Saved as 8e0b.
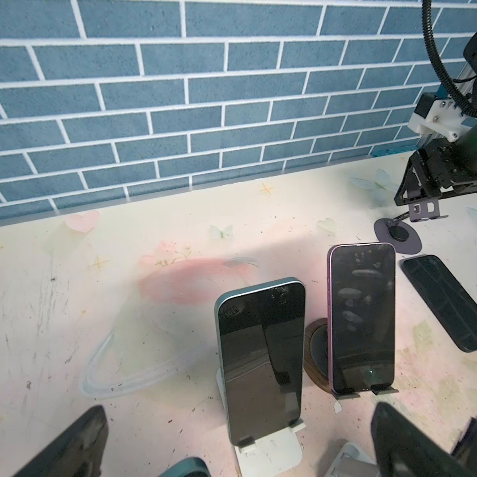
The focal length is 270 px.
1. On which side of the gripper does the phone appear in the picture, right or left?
right
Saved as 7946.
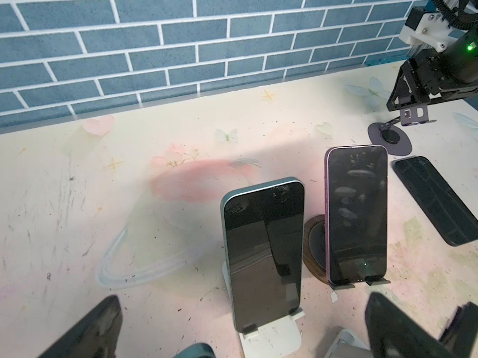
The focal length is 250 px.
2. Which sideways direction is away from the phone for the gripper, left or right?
left
